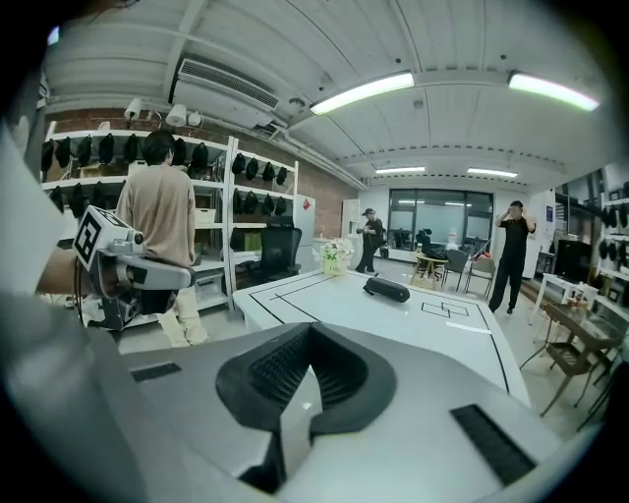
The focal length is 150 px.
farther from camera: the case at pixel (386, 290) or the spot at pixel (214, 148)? the spot at pixel (214, 148)
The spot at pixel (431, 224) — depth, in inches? 154.9 in
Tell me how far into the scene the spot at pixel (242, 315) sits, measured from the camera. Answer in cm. 152.6 cm
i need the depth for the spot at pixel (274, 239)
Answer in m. 1.754 m
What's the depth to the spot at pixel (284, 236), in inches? 68.8 in
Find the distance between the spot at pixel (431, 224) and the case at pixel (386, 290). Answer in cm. 497.1 cm
